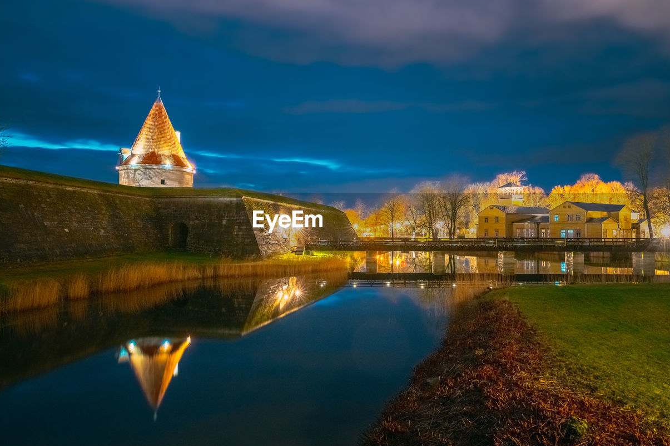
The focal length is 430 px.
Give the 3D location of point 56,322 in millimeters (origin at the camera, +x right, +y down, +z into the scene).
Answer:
(-8910, 3204, 13832)

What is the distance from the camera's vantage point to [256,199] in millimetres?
31907

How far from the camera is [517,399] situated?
19.4 feet

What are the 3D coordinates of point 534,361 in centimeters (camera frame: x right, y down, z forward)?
(357, 249, 758)

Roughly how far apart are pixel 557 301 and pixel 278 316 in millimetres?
9615

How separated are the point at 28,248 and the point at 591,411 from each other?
21928 mm

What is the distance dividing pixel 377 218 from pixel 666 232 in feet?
141

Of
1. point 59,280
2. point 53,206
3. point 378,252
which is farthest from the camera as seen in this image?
point 378,252

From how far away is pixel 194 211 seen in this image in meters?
30.6

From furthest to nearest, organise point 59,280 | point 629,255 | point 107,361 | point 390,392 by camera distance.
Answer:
point 629,255
point 59,280
point 107,361
point 390,392

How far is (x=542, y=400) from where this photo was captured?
580 cm

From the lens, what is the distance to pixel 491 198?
76.4m

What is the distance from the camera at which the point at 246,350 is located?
12016 mm

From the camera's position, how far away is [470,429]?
5552 millimetres

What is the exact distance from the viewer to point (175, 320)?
15103mm

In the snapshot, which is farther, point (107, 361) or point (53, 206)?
point (53, 206)

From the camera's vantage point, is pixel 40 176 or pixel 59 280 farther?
pixel 40 176

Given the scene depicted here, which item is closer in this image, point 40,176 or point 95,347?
point 95,347

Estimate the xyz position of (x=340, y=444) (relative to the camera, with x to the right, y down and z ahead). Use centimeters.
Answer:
(8, 352, 682)

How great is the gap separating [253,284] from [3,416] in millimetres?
14939

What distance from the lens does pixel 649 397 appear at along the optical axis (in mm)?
5863

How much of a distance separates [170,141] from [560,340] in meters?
36.4

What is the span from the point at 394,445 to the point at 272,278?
65.4 ft
